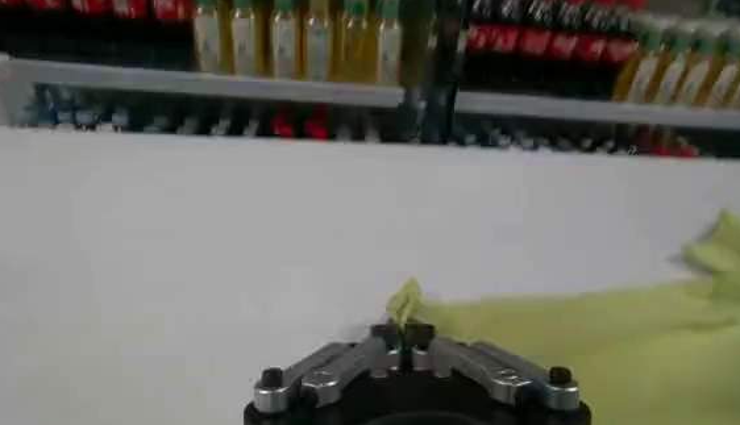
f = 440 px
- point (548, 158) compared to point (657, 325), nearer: Point (657, 325).
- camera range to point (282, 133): 99 centimetres.
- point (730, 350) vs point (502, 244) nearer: Point (730, 350).
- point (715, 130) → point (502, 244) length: 133 centimetres.
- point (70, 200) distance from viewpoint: 31 centimetres.
